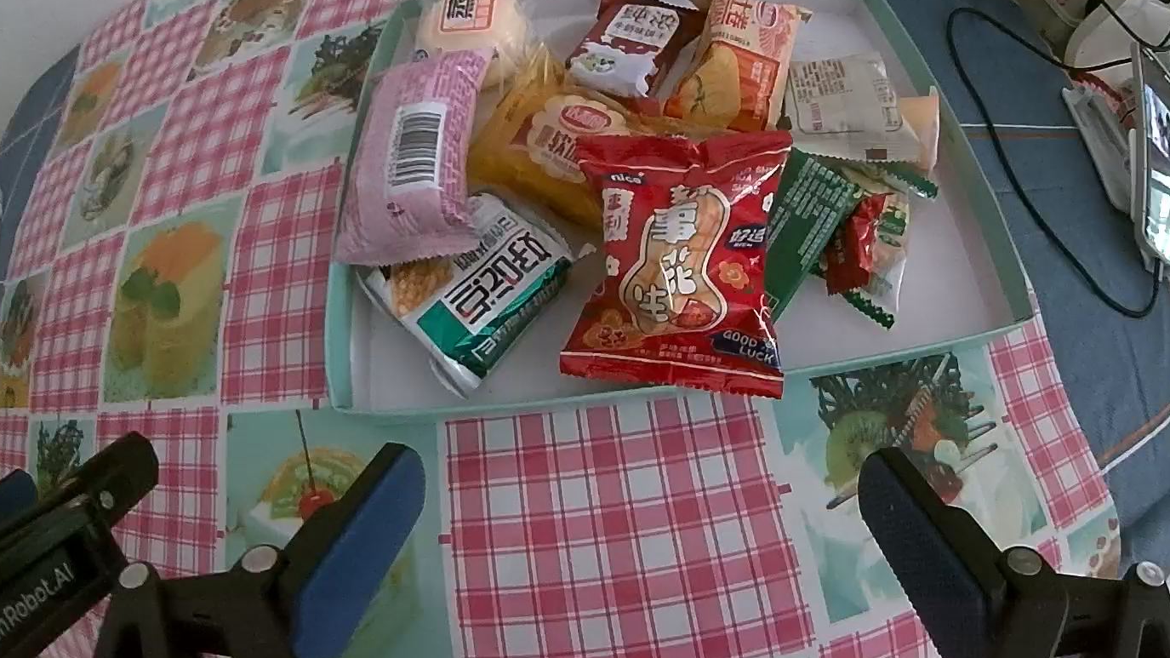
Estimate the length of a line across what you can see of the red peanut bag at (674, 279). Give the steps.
Real span ≈ 8.0 cm
Endpoints: (670, 384), (681, 137)
Apparent span = √((681 − 670)² + (384 − 137)²) = 247 px
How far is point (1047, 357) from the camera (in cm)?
20.7
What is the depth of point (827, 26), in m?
0.279
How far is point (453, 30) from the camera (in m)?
0.213
